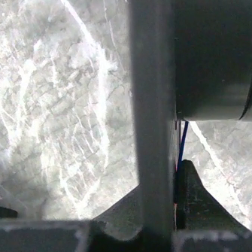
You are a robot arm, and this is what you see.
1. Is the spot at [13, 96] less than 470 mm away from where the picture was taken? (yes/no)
yes
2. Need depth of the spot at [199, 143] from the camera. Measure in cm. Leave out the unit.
23.3
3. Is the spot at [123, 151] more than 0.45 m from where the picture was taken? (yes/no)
no
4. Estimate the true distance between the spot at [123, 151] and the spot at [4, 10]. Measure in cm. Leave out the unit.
12.3
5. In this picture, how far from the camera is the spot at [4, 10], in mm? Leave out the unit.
234
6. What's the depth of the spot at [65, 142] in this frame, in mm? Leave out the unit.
250
